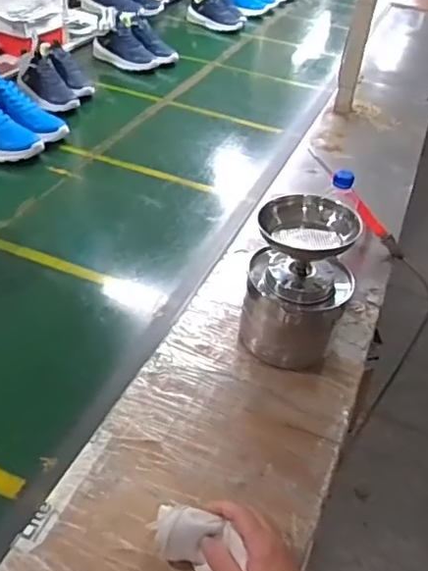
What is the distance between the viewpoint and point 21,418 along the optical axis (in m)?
0.83

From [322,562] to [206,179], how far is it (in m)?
0.90

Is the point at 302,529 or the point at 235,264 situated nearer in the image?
the point at 302,529

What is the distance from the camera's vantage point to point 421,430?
1.60 m

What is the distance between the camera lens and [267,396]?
0.75 metres

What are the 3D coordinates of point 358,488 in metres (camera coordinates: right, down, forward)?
(0.360, 0.503, 1.416)

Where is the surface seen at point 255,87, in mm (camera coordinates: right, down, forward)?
(123, -581, 1671)

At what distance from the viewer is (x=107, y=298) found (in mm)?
893

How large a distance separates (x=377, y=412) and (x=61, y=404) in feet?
3.50

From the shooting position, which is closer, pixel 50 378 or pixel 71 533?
pixel 71 533

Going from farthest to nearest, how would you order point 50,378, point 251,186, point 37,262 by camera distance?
point 251,186, point 37,262, point 50,378

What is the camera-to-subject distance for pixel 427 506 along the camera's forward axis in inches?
57.76

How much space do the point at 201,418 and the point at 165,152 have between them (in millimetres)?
907

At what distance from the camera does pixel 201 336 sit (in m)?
0.82

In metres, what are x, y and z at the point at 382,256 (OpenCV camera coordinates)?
(0.302, -0.052, 1.016)

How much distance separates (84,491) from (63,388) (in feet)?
0.85

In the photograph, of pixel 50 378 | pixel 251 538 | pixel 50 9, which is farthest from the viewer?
pixel 50 9

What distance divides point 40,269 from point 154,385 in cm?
30.4

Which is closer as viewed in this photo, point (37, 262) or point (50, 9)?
point (37, 262)

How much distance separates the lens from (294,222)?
74.0 centimetres

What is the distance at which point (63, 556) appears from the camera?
1.826ft

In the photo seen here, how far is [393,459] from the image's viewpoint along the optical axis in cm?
151.3

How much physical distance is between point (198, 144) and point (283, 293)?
798 mm
